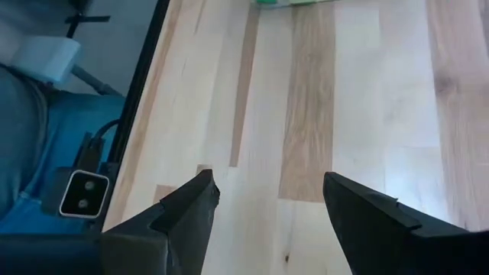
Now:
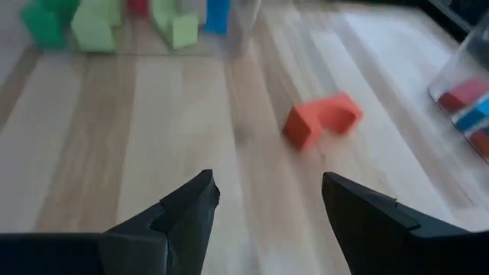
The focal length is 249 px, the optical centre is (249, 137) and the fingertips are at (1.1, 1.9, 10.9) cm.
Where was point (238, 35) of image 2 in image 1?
out of view
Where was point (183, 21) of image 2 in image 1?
out of view
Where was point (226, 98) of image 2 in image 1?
[428, 43]
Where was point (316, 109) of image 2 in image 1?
out of view
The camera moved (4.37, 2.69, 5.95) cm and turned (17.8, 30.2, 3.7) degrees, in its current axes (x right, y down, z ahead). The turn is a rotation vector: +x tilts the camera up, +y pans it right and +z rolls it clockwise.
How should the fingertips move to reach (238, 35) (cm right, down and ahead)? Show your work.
Same point in image 1: out of view, so can't triangulate
Estimated depth: about 29.0 cm
Right of the camera = (x - centre x) * depth / focal length = (238 - 249) * 29.0 / 249 = -1.3 cm
Down from the camera = (y - centre y) * depth / focal length = (35 - 137) * 29.0 / 249 = -11.9 cm
Offset = (right, down, depth) - fingertips = (-1.3, -11.9, 29.0) - (1.1, 1.9, 10.9) = (-2.4, -13.8, 18.1) cm
Between the fingers? no
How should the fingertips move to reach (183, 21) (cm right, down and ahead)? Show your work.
Same point in image 1: out of view, so can't triangulate
Estimated depth: about 26.8 cm
Right of the camera = (x - centre x) * depth / focal length = (183 - 249) * 26.8 / 249 = -7.1 cm
Down from the camera = (y - centre y) * depth / focal length = (21 - 137) * 26.8 / 249 = -12.5 cm
Offset = (right, down, depth) - fingertips = (-7.1, -12.5, 26.8) - (1.1, 1.9, 10.9) = (-8.2, -14.4, 15.9) cm
Between the fingers? no
